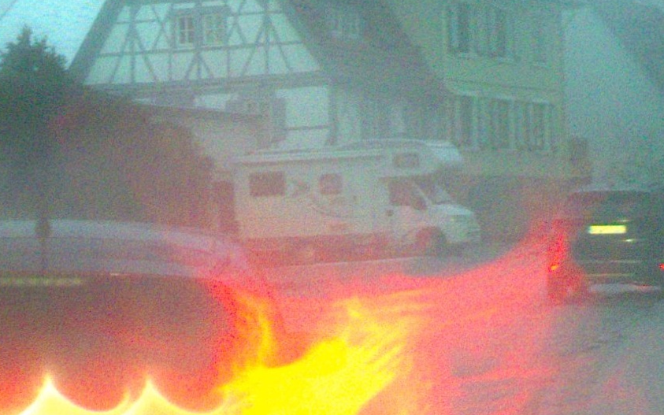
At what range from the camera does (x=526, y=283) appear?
38616 mm

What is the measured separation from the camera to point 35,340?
6.36 metres

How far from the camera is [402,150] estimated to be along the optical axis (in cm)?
6619

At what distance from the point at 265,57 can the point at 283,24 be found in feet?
3.36

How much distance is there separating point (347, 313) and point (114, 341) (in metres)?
0.58

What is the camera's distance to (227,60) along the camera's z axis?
7404 cm

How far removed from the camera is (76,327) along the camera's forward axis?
6320 millimetres

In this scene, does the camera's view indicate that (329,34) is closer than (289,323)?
No

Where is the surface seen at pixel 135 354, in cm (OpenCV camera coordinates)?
(-46, 34, 631)

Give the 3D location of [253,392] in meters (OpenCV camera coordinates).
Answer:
(-0.19, 0.43, 6.38)

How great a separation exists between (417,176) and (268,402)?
5979cm

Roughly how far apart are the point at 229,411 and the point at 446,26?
73.4 m

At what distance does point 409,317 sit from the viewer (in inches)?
252

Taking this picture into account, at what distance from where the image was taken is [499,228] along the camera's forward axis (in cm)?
6663

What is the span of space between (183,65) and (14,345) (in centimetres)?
6851

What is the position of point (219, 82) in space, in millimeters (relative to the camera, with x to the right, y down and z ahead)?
(-3099, -3408, 74022)

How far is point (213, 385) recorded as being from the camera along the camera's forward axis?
6313 millimetres

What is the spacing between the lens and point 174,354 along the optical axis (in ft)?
20.8

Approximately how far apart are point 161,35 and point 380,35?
20.4 feet
